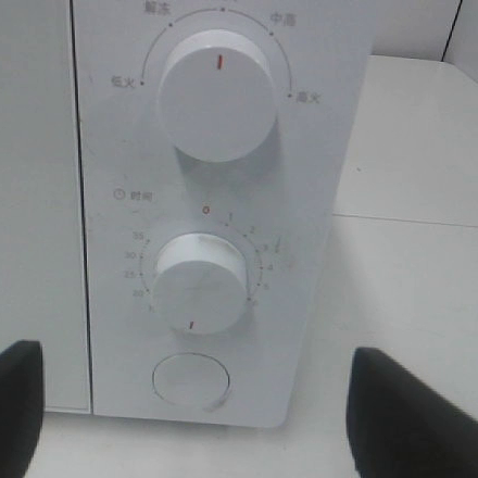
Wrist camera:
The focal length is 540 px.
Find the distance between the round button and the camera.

249 mm

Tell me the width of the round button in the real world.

35 mm

